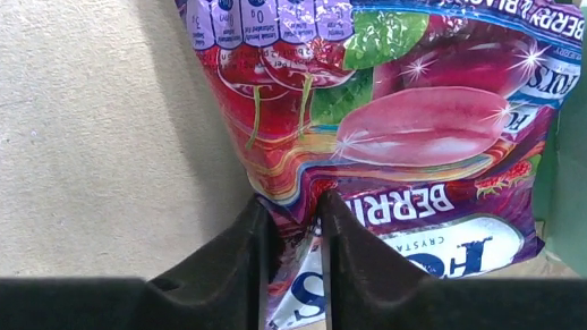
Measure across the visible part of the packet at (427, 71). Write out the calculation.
Actual size ≈ 9.8 cm
Edge pixels: (229, 129), (583, 26)
Size in the image = √((583 - 229)² + (129 - 26)²) = 369 px
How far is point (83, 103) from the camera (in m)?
0.12
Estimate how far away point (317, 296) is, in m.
0.16
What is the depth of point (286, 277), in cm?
14.4
